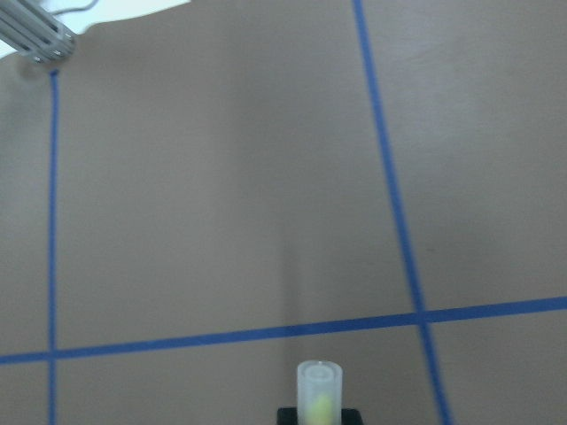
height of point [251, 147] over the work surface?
0.000 m.
